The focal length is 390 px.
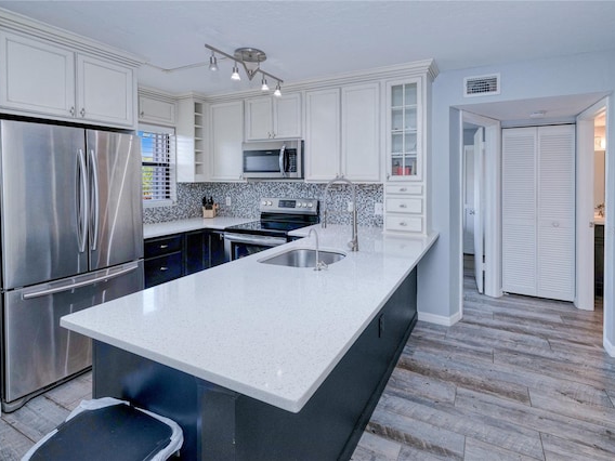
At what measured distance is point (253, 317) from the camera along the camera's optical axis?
1.45 m

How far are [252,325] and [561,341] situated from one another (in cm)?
320

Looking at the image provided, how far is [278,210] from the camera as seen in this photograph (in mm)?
4475

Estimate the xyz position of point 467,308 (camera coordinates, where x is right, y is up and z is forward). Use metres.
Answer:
(1.73, -0.85, 4.28)

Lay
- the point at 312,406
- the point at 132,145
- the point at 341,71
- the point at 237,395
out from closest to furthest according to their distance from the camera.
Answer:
1. the point at 237,395
2. the point at 312,406
3. the point at 132,145
4. the point at 341,71

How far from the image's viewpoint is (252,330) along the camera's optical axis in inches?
52.2

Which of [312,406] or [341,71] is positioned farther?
[341,71]

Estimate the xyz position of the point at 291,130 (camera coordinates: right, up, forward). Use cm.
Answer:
(-16, 103, 403)

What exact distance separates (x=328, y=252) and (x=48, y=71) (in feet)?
7.20

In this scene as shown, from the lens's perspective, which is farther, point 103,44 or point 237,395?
point 103,44

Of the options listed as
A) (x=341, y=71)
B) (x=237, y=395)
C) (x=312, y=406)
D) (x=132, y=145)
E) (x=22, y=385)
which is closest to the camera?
(x=237, y=395)

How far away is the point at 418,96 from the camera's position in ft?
11.1

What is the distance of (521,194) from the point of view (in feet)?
15.1

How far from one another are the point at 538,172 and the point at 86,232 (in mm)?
4556

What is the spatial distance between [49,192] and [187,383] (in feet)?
6.01

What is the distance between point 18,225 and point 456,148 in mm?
3499

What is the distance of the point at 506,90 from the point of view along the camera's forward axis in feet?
11.0

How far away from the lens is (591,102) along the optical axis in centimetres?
346

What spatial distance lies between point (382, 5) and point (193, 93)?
8.66ft

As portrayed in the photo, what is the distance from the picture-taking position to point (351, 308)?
153cm

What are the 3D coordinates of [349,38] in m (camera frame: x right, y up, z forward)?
(0.29, 1.35, 2.74)

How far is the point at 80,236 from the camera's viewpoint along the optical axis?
2.61 metres

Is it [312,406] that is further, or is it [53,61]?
[53,61]
